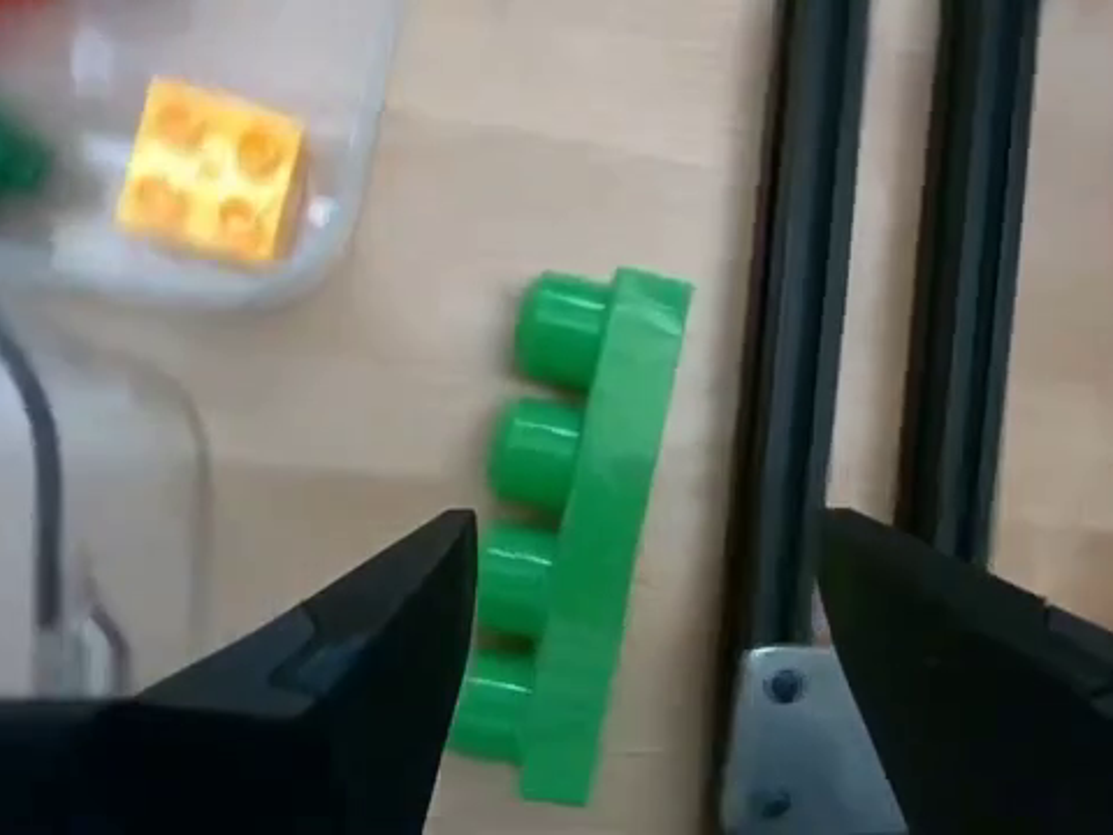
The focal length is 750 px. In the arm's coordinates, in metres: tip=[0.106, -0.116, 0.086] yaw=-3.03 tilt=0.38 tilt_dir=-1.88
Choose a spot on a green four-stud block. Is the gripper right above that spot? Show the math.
Green four-stud block: at (576, 451)
Going straight down, the gripper lands at: (588, 494)
Gap right in the image ≈ -0.003 m
Gap up in the image ≈ 0.010 m
Image right, in the arm's axes = (cos(yaw), sin(yaw)) = (cos(-3.03), sin(-3.03)) = (-0.994, -0.111)
Image up, in the arm's axes = (-sin(yaw), cos(yaw)) = (0.111, -0.994)
Move = gap right × image right + gap up × image up = -0.003 × (-0.994, -0.111) + 0.010 × (0.111, -0.994) = (0.004, -0.010) m
Goal = tip + move = (0.106, -0.116) + (0.004, -0.010) = (0.110, -0.126) m
Length of the move = √(0.004² + (-0.010)²) = 0.011 m
Lined up (within 0.02 m)? 0.011 < 0.02, so yes
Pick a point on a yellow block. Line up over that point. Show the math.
Yellow block: at (209, 195)
Going straight down, the gripper lands at: (588, 494)
Gap right in the image ≈ -0.084 m
Gap up in the image ≈ 0.066 m
Image right, in the arm's axes = (cos(yaw), sin(yaw)) = (cos(-3.03), sin(-3.03)) = (-0.994, -0.111)
Image up, in the arm's axes = (-sin(yaw), cos(yaw)) = (0.111, -0.994)
Move = gap right × image right + gap up × image up = -0.084 × (-0.994, -0.111) + 0.066 × (0.111, -0.994) = (0.091, -0.056) m
Goal = tip + move = (0.106, -0.116) + (0.091, -0.056) = (0.197, -0.172) m
Length of the move = √(0.091² + (-0.056)²) = 0.107 m
Lined up before the move (within 0.02 m)? 0.107 ≥ 0.02, so no
